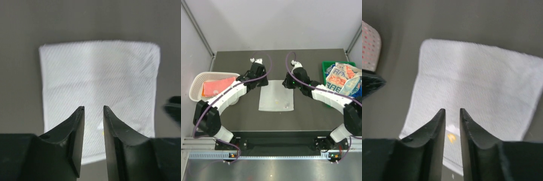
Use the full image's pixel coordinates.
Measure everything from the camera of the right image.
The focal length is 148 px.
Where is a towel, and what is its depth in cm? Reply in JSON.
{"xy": [482, 86], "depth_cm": 27.1}
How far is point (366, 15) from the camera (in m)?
0.428
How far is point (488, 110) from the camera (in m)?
0.265
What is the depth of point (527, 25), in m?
0.243
